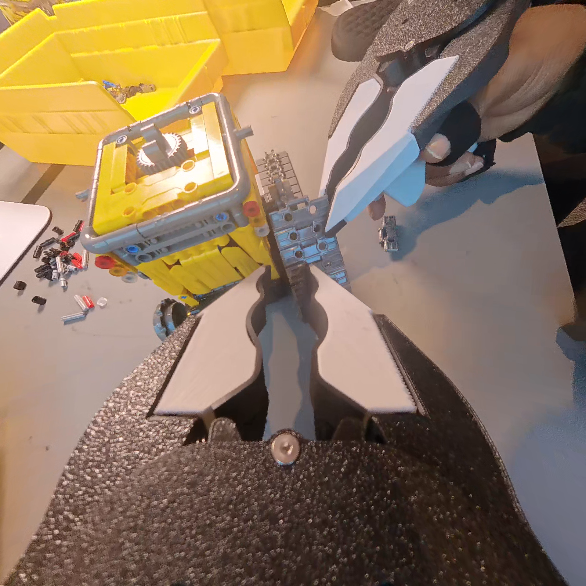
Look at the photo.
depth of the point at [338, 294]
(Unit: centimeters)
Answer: Estimated at 10.8 centimeters.
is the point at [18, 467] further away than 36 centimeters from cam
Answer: nope
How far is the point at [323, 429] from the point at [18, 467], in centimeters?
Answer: About 23.4 centimeters apart.
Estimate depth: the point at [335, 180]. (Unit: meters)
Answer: Roughly 0.154 meters from the viewpoint.
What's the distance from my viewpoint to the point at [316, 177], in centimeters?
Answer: Depth: 26.5 centimeters.
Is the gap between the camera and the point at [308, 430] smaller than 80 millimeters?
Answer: nope
